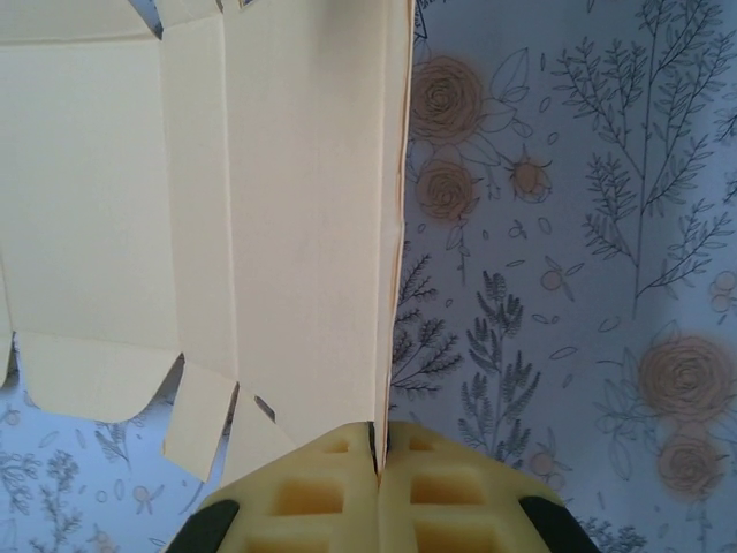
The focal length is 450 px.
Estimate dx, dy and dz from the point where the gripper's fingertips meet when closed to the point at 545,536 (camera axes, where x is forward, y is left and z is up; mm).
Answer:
(-39, -20, 4)

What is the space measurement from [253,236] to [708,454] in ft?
0.751

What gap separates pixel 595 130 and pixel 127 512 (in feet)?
0.998

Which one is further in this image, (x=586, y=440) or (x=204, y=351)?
(x=586, y=440)

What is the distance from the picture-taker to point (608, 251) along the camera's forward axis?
0.206 meters

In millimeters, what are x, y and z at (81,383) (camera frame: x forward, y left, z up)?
(219, 143, -53)

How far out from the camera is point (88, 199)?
0.203m

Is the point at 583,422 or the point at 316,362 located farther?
the point at 583,422

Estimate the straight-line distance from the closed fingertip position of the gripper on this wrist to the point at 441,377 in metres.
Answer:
0.130

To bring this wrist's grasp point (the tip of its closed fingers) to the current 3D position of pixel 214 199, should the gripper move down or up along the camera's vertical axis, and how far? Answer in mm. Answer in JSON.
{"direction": "up", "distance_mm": 65}

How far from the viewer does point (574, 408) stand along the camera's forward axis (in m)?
0.214

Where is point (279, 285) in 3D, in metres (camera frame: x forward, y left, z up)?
(0.145, 0.030, -0.003)

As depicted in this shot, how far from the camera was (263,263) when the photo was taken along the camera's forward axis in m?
0.152

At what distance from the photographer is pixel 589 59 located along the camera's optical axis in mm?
200

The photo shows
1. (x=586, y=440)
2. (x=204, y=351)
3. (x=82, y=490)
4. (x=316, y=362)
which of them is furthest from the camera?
(x=82, y=490)

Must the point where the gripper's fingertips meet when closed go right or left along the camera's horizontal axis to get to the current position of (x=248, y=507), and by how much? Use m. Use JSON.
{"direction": "left", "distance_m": 0.018}

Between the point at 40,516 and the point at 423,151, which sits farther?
the point at 40,516

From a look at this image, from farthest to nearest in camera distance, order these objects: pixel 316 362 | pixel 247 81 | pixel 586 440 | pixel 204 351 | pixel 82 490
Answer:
pixel 82 490, pixel 586 440, pixel 204 351, pixel 247 81, pixel 316 362

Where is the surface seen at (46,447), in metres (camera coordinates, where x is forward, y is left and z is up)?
(0.240, 0.175, -0.092)

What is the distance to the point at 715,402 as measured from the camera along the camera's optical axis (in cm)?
20.8

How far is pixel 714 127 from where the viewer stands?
198 mm

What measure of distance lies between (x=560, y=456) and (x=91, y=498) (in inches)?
9.67

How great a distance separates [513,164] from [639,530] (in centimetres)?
18.7

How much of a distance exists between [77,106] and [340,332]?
0.564 feet

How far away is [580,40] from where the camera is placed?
0.200m

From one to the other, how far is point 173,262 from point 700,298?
0.787 feet

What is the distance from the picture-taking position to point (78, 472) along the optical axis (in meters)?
0.239
